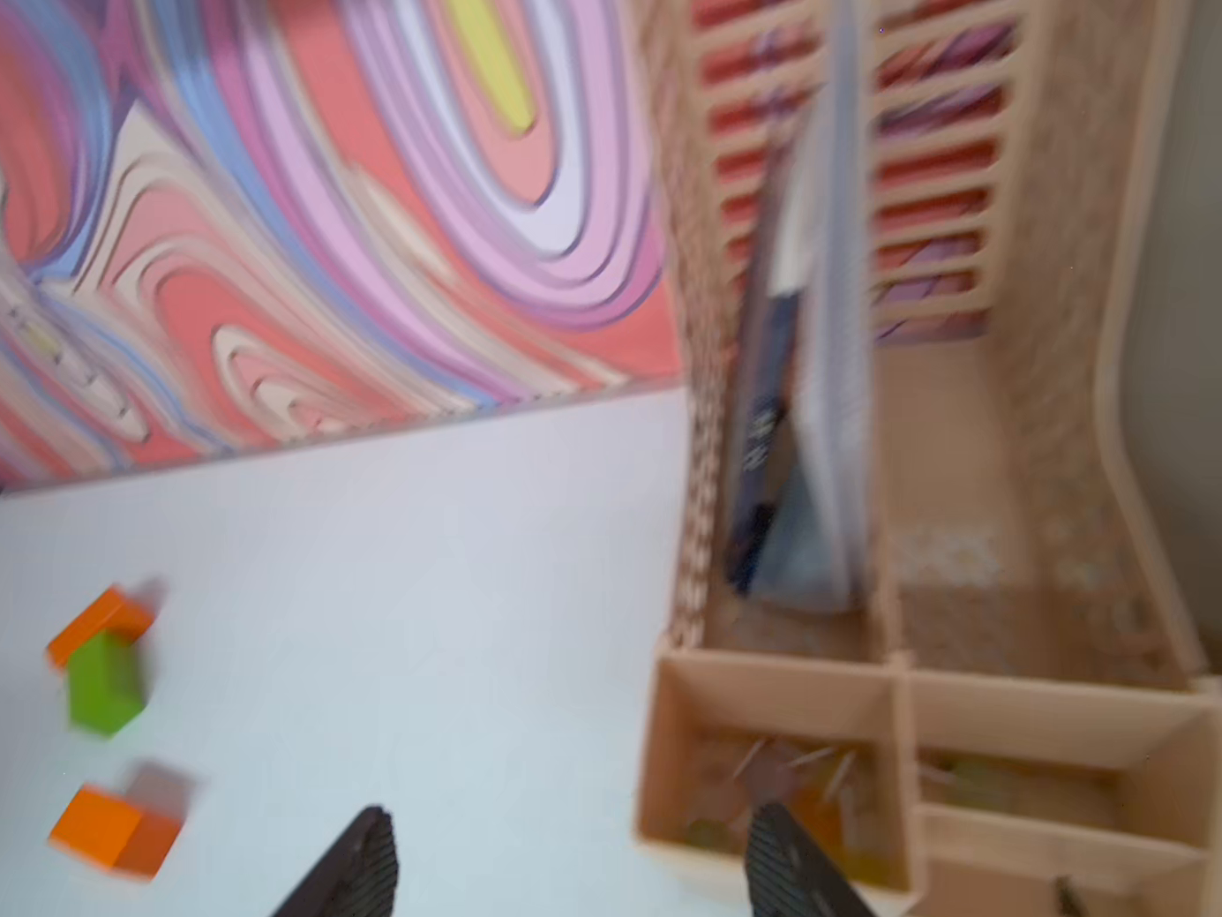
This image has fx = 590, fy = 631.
In the real world, how long is the orange block located at (121, 836)?
Approximately 64 mm
